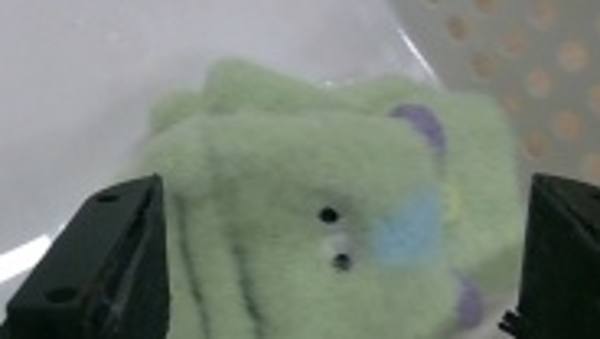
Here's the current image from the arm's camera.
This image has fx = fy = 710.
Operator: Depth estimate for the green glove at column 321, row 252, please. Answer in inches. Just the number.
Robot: 6.1
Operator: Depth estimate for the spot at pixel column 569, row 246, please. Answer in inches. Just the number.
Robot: 3.5
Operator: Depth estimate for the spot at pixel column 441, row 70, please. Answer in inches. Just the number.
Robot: 9.7
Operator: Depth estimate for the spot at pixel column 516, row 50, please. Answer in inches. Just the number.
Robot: 8.6
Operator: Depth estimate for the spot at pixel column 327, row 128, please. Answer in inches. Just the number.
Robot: 6.2
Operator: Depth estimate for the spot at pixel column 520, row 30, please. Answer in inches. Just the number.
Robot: 8.4
